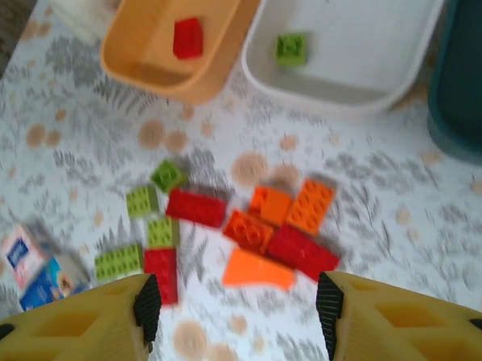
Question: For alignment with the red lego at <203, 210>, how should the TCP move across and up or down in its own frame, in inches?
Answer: Left: 1.3 inches and down: 4.5 inches.

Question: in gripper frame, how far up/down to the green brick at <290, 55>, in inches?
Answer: Up: 1.5 inches.

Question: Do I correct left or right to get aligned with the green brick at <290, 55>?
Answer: Right.

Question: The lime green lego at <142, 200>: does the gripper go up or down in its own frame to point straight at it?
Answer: Down.

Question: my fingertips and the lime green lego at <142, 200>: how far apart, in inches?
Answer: 11.8 inches.

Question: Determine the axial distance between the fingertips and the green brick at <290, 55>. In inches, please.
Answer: 11.9 inches.

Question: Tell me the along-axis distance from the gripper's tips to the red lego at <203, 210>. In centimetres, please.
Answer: 22.0 centimetres.

